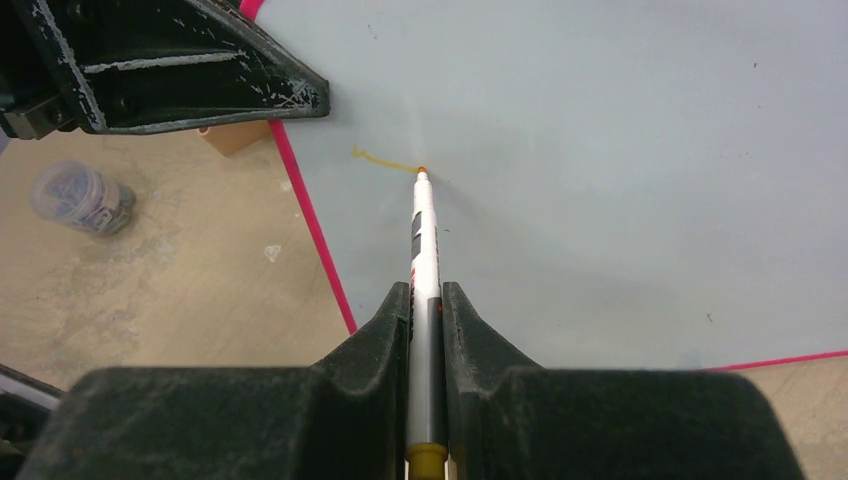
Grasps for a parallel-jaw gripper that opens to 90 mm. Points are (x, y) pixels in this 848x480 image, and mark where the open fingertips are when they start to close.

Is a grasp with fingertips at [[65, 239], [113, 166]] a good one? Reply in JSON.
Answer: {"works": true}

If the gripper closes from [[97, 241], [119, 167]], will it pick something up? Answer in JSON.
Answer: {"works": true}

